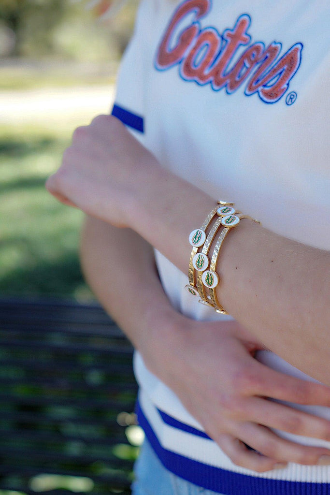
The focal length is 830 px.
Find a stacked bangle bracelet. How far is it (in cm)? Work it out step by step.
Location: (202, 258)
Edge pixels: (199, 302), (223, 202)
Size in pixels = sqrt((223 - 199)^2 + (302 - 202)^2) = 103 px
Physical size: about 6.3 cm
Depth = focal length * physical size / size in pixels = 830 * 6.3 / 103 = 50.8 cm
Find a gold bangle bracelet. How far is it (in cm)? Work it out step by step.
Location: (215, 255)
Edge pixels: (213, 307), (232, 215)
Size in pixels = sqrt((232 - 213)^2 + (307 - 215)^2) = 94 px
Physical size: about 5.8 cm
Depth = focal length * physical size / size in pixels = 830 * 5.8 / 94 = 51.2 cm
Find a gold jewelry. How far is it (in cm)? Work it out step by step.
Location: (197, 243)
Edge pixels: (188, 291), (219, 200)
Size in pixels = sqrt((219 - 188)^2 + (291 - 200)^2) = 96 px
Physical size: about 6.0 cm
Depth = focal length * physical size / size in pixels = 830 * 6.0 / 96 = 51.9 cm
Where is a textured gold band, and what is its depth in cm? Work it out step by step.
Location: (206, 252)
Edge pixels: (201, 298), (219, 217)
Size in pixels = sqrt((219 - 201)^2 + (298 - 217)^2) = 83 px
Physical size: about 5.1 cm
Depth = focal length * physical size / size in pixels = 830 * 5.1 / 83 = 51.0 cm
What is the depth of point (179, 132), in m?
0.613
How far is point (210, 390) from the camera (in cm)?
55.8
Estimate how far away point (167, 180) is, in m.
0.552
